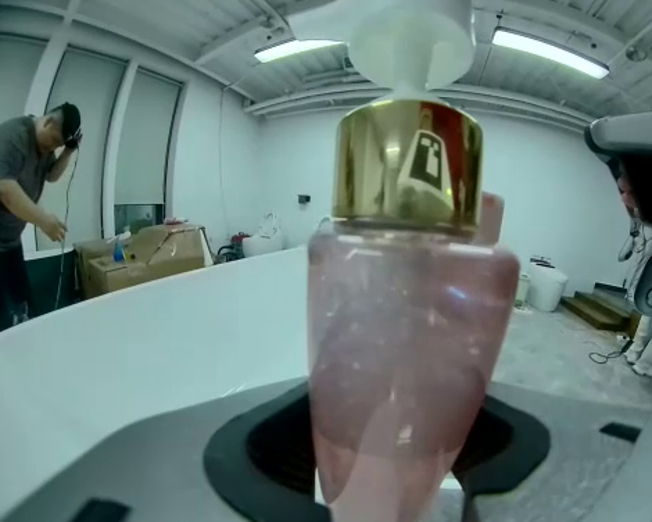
By what amount is point [185, 357] deeper than the pink bottle at [405, 378] in centimeters? 51 centimeters.
What's the z-distance of point [193, 189] from the camera in centimeters? 289 centimeters.
Say whether point [462, 97] sits closer to the lens than point [200, 282] does. Nope.
Say which is nearer to the lens: point [219, 190] or point [536, 325]. Point [536, 325].
How far back from the lens is point [197, 246] in centimeters? 163 centimeters.
Next, the distance between point [185, 357] and the pink bottle at [405, 378]. Answer in centimeters. 73 centimeters.
Point [200, 282] and point [536, 325]: distance in centimeters? 263 centimeters.
